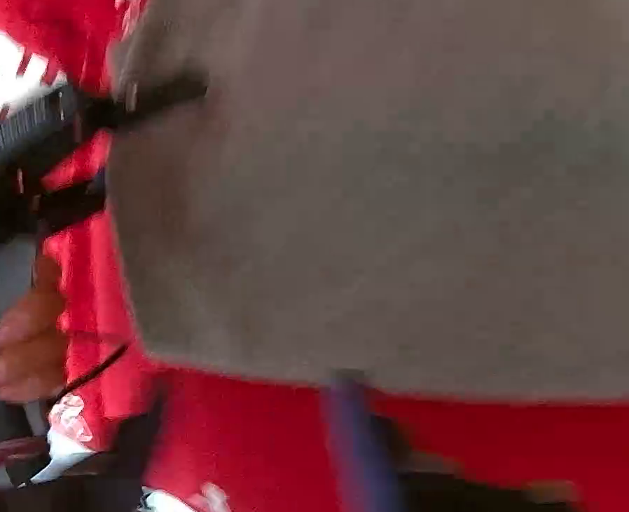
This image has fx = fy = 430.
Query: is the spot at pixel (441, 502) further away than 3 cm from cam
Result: Yes.
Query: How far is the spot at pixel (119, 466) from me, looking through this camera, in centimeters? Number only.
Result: 7.7
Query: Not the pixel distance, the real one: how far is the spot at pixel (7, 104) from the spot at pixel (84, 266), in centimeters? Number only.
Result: 27.9
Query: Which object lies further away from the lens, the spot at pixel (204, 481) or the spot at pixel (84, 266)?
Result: spot at pixel (84, 266)
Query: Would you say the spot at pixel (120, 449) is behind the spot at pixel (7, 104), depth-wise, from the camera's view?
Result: No.
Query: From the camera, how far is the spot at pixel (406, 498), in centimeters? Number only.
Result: 7.4
